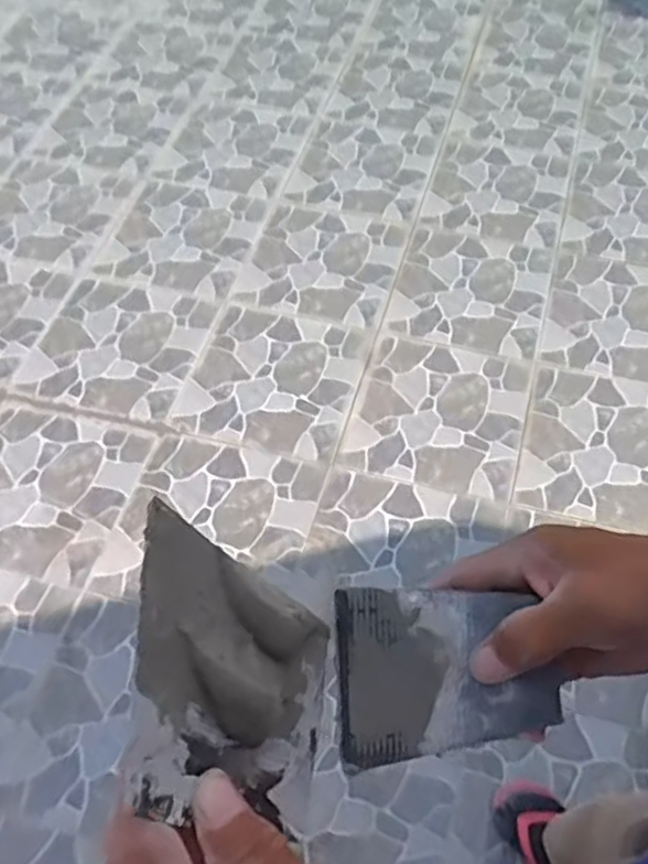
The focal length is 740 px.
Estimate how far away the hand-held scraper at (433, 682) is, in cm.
34.9
